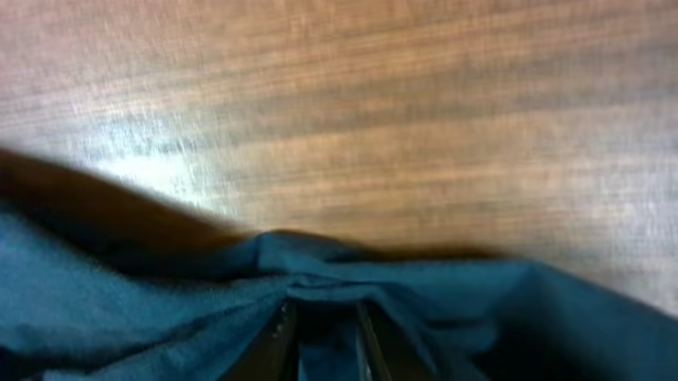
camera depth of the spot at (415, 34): 9.2 cm
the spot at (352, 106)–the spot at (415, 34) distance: 2.6 cm
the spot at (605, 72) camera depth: 8.6 cm
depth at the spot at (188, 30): 10.2 cm
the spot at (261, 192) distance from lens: 10.2 cm
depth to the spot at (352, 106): 9.6 cm
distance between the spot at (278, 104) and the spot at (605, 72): 8.6 cm
